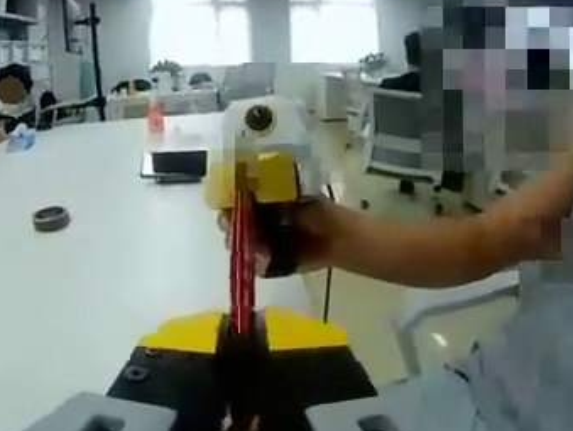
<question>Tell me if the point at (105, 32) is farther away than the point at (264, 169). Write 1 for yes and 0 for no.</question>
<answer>1</answer>
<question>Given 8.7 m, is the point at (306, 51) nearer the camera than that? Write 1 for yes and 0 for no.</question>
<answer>1</answer>
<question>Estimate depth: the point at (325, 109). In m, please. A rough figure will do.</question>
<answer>4.8</answer>
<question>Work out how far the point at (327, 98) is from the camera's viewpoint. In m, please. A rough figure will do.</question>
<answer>4.7</answer>
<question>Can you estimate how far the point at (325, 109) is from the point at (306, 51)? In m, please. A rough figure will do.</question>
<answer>0.8</answer>
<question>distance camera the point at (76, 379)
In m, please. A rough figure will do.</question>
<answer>0.3</answer>
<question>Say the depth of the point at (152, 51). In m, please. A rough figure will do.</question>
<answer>4.2</answer>
